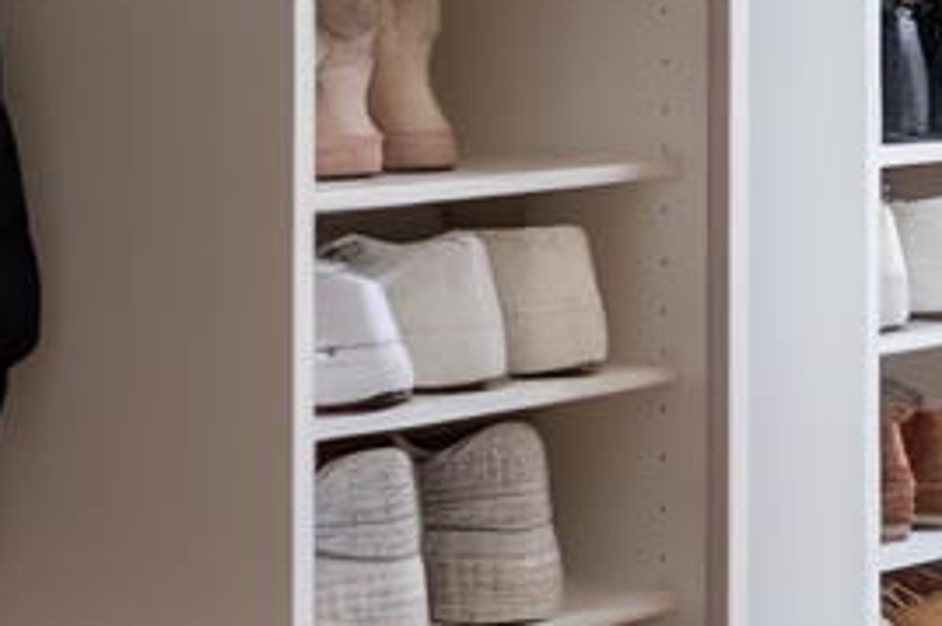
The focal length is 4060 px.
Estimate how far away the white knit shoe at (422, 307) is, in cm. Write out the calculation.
Edge pixels: (323, 255), (487, 255)
Actual size across the line of sight ≈ 11.6 cm
Size in the image = 487 - 323 = 164 px
Depth = focal length × actual size / size in the image = 4060 × 11.6 / 164 = 287.2 cm
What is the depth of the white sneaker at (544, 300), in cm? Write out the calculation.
Edge pixels: (534, 224), (562, 375)
Actual size across the line of sight ≈ 11.3 cm
Size in the image = √((562 - 534)² + (375 - 224)²) = 154 px
Depth = focal length × actual size / size in the image = 4060 × 11.3 / 154 = 297.9 cm
